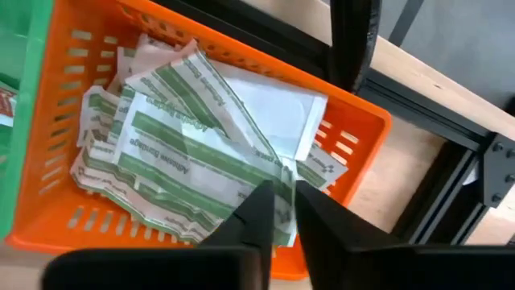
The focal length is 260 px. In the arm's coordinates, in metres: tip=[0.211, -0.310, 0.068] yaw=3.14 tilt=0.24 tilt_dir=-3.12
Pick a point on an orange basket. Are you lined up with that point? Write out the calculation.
Orange basket: at (354, 164)
Where the gripper would land: (282, 181)
Error right in the picture ≈ 0.047 m
Error up in the picture ≈ -0.004 m
Picture right, in the arm's axes = (cos(yaw), sin(yaw)) = (cos(3.14), sin(3.14)) = (-1.000, 0.002)
Picture up, in the arm's axes = (-sin(yaw), cos(yaw)) = (-0.002, -1.000)
Move = error right × picture right + error up × picture up = 0.047 × (-1.000, 0.002) + (-0.004) × (-0.002, -1.000) = (-0.047, 0.004) m
New position = tip + move = (0.211, -0.310) + (-0.047, 0.004) = (0.164, -0.306) m
Distance to move = √((-0.047)² + 0.004²) = 0.047 m
Lined up (within 0.02 m)? 0.047 ≥ 0.02, so no
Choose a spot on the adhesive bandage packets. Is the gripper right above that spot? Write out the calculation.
Adhesive bandage packets: at (194, 153)
Where the gripper would land: (282, 181)
Error right in the picture ≈ -0.037 m
Error up in the picture ≈ 0.013 m
Picture right, in the arm's axes = (cos(yaw), sin(yaw)) = (cos(3.14), sin(3.14)) = (-1.000, 0.002)
Picture up, in the arm's axes = (-sin(yaw), cos(yaw)) = (-0.002, -1.000)
Move = error right × picture right + error up × picture up = -0.037 × (-1.000, 0.002) + 0.013 × (-0.002, -1.000) = (0.037, -0.013) m
New position = tip + move = (0.211, -0.310) + (0.037, -0.013) = (0.248, -0.323) m
Distance to move = √(0.037² + (-0.013)²) = 0.039 m
Lined up (within 0.02 m)? 0.039 ≥ 0.02, so no
